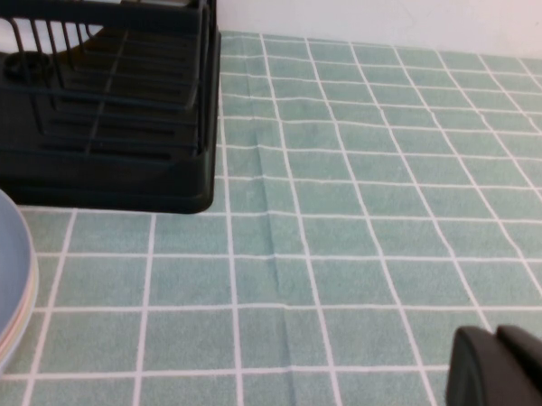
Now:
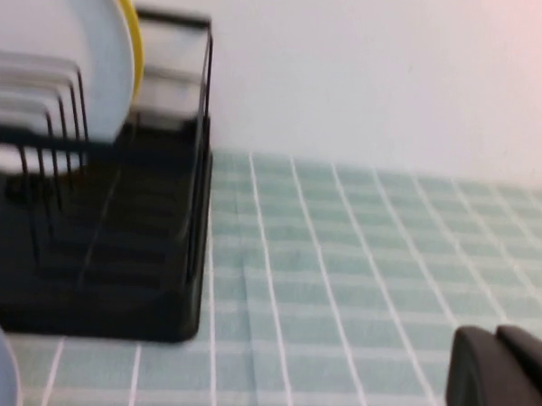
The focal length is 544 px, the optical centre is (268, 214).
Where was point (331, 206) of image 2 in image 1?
[348, 82]
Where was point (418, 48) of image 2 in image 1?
out of view
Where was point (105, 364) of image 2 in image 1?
[119, 229]
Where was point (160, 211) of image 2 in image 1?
[167, 88]
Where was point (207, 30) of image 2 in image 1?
out of view
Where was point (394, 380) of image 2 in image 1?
[416, 241]
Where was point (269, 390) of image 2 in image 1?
[287, 252]
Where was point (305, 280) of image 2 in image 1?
[322, 152]
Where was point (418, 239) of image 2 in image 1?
[441, 112]
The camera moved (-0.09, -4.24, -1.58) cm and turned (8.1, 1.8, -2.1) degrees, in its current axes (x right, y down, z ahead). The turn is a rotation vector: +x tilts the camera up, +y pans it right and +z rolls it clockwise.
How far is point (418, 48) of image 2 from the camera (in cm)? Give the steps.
Same point in image 1: out of view, so can't triangulate
Estimated depth ≈ 60.6 cm
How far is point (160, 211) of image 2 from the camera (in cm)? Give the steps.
Same point in image 1: (167, 88)
Lens distortion: small
Corrected for the turn = (167, 88) rotated by (-8.1, -1.8, 2.1) degrees = (155, 163)
Shift in y = 163 - 211 = -48 px
Pixels from centre = 163 - 214 = -51 px
Depth = (focal length × move down - pixels from centre × move ahead) / shift = (544 × (-4.24) - (-51) × (-1.58)) / (-48) = (-2306.56 - 80.58) / (-48) = -2387.14 / (-48) = 49.7 cm
